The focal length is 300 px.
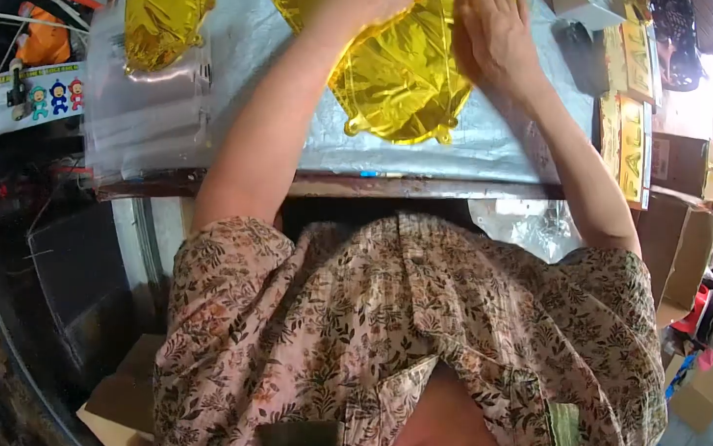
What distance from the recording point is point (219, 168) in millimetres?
248

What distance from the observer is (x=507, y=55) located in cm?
24.8

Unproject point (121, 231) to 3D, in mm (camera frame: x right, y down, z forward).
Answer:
(-897, 45, 899)

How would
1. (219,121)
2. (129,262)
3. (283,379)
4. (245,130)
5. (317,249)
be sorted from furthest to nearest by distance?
1. (129,262)
2. (317,249)
3. (219,121)
4. (245,130)
5. (283,379)

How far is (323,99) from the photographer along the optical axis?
0.317 m

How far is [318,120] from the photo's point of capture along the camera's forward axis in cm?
32.3

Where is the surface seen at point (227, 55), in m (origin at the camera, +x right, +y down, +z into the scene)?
(-0.154, -0.196, 0.293)

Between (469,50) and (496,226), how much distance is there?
873 mm

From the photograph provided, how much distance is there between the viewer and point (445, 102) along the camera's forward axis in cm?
32.3

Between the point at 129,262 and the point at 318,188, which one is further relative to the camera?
the point at 129,262

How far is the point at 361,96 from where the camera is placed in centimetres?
31.9

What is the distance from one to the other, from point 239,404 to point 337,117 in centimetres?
29.1

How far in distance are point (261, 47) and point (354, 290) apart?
283 mm

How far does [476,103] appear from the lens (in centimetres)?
32.7

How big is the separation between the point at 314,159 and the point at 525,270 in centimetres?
27.7

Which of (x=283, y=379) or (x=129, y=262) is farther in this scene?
(x=129, y=262)

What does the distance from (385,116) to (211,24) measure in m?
0.248

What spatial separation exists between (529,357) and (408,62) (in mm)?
323

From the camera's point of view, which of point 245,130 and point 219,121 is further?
point 219,121

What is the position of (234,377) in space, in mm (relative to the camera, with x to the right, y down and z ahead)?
(-77, 99, 163)

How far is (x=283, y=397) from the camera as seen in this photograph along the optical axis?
0.550ft

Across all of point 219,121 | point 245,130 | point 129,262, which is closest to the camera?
point 245,130

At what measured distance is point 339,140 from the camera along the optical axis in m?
0.330
